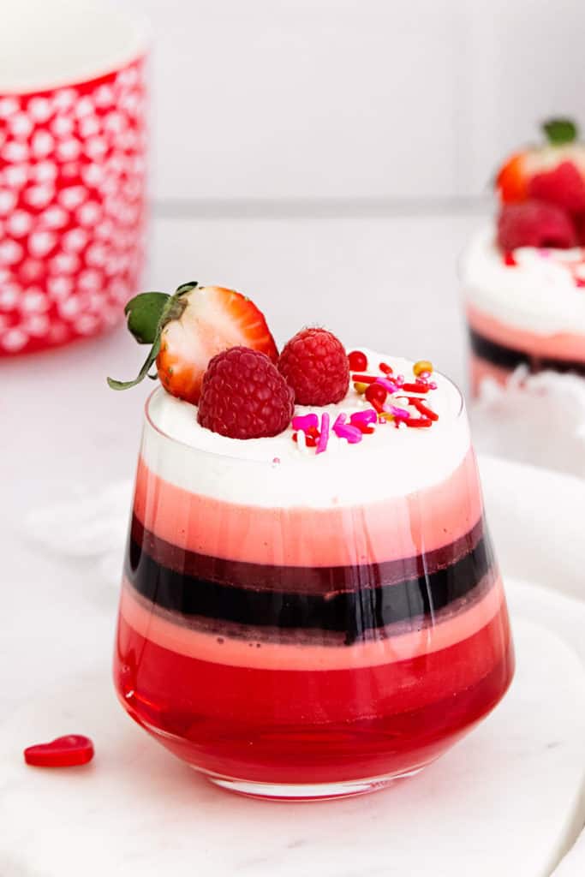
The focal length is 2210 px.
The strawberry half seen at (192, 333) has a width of 26mm.
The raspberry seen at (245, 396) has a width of 20mm.
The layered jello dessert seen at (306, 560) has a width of 79mm.
